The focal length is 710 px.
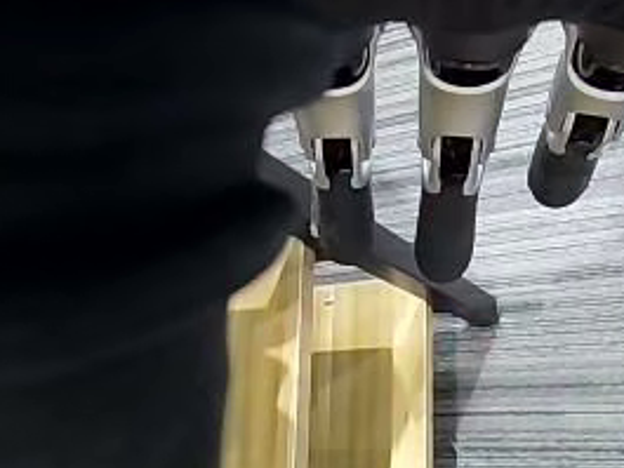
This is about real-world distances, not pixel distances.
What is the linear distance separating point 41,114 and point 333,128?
0.087m

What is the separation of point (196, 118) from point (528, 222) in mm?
573

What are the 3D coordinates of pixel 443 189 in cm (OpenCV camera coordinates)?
(2.9, -1.0, 15.7)

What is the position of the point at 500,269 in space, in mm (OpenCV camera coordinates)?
(161, 31, 593)

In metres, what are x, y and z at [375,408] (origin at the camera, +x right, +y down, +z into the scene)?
(0.047, 0.130, 0.513)

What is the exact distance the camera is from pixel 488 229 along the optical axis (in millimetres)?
610

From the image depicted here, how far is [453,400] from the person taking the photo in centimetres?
58.7

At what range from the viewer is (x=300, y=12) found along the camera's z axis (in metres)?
0.053

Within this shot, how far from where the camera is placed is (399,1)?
6.7cm

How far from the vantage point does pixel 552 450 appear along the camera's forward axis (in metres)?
0.531

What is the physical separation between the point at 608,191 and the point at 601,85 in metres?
0.483

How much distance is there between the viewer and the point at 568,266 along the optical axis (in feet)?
1.842

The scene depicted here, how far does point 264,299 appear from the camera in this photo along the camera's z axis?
38.0 centimetres

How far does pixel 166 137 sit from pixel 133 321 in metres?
0.013

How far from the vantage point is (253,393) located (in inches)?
14.61

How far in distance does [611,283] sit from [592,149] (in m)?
0.438

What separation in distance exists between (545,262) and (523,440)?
14.9 centimetres

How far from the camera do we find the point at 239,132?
0.053m
